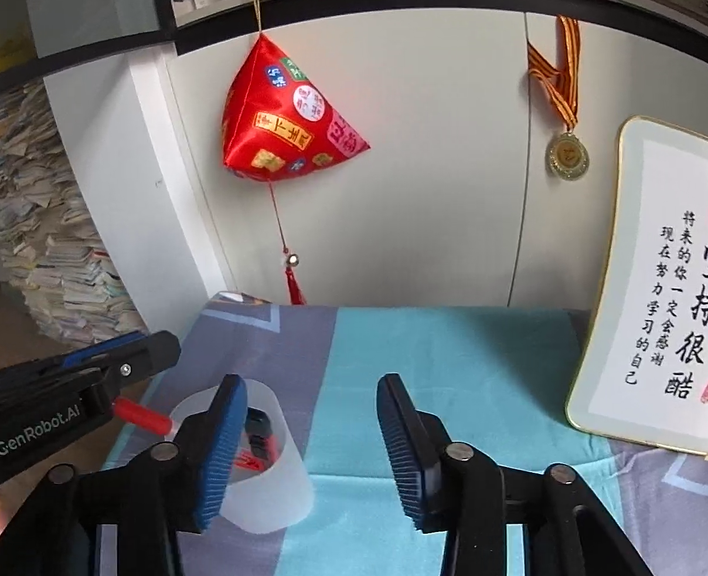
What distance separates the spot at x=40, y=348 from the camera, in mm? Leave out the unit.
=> 1112
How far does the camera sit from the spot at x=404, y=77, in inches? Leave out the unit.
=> 16.0
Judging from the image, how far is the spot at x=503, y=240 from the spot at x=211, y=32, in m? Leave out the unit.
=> 0.541
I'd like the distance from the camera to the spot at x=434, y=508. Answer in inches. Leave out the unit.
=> 2.5
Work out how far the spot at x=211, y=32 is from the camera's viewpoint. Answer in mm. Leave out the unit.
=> 402
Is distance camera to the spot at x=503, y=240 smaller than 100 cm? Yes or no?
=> Yes
